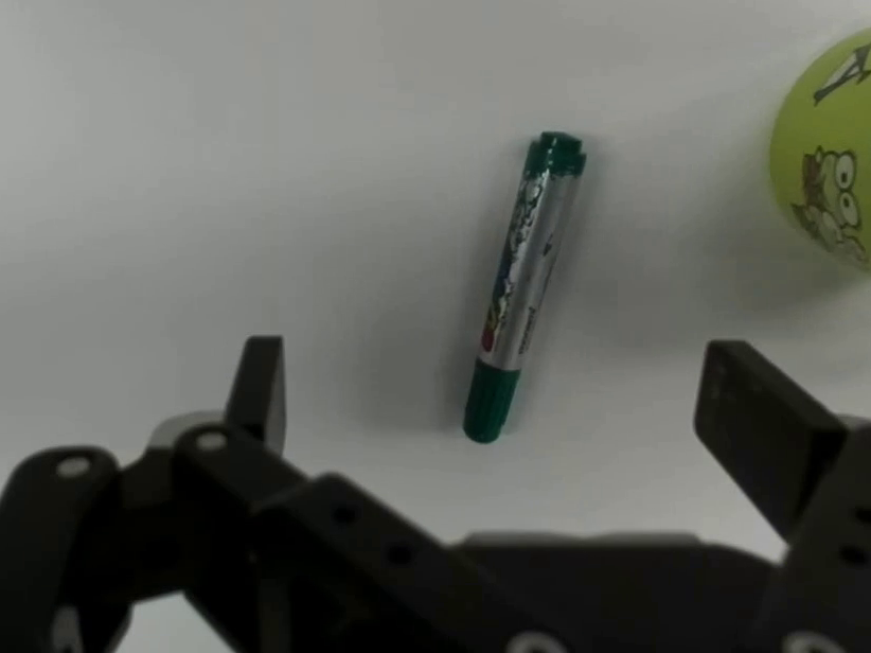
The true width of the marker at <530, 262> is 1.9cm.
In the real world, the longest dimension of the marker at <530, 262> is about 12.0cm.
